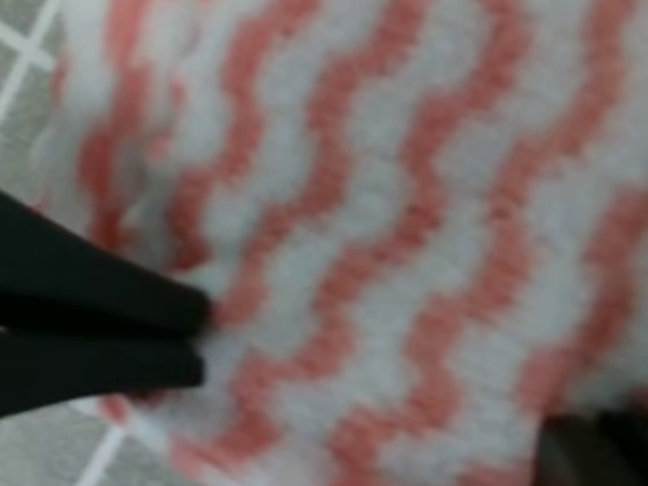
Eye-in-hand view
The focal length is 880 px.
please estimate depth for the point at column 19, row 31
Somewhere near 132 millimetres.

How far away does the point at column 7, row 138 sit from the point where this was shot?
Its depth is about 135 millimetres.

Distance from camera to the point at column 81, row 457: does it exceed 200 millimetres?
no

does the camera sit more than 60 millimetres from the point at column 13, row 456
yes

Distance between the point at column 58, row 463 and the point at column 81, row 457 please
Roughly 5 millimetres in a straight line.

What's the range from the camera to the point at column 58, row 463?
Depth: 132 millimetres.

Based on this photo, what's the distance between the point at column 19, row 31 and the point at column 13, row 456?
~65 millimetres

